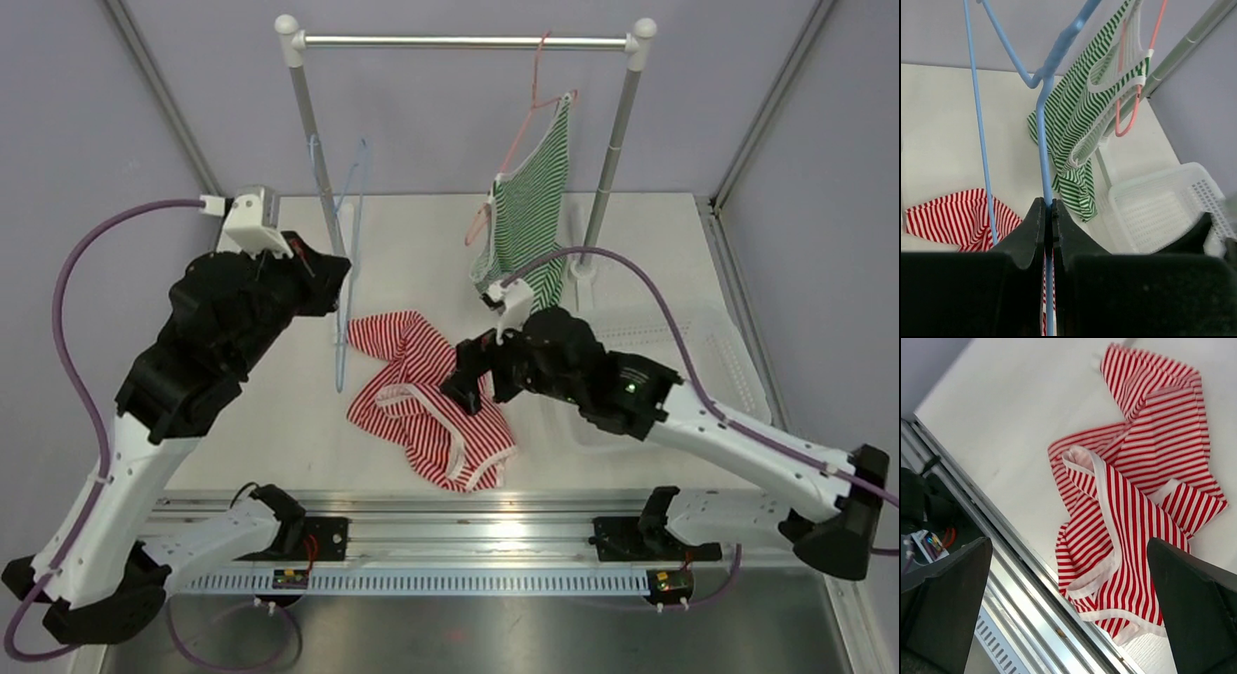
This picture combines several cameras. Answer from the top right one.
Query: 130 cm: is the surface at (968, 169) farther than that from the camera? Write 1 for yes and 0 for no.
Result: 0
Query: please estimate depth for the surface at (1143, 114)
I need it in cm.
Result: Roughly 93 cm from the viewpoint.
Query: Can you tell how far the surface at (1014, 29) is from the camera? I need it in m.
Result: Estimated at 0.65 m.
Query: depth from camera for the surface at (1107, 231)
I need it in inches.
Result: Roughly 25 in.
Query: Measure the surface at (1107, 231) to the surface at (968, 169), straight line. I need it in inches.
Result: Roughly 14 in.
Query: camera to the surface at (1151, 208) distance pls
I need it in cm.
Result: Estimated at 74 cm.
